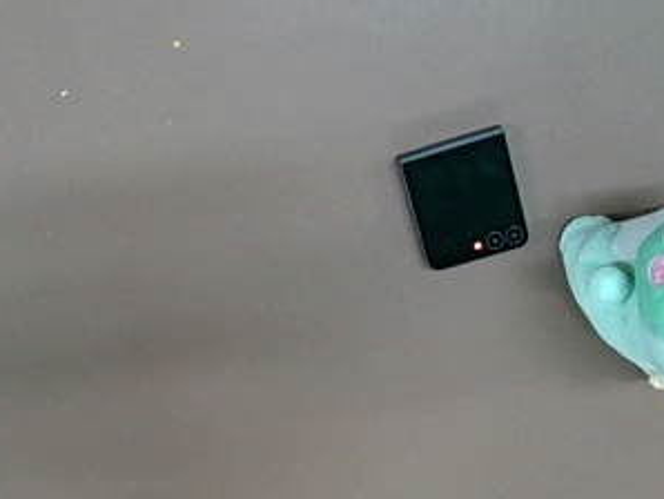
> To push the black phone off the farther of the photo's left and right edges, which side of it do I poke, left or right?
(A) right
(B) left
A
> Seen through the back of a slide of this image, which side holds the black phone, left or right?
(A) left
(B) right
A
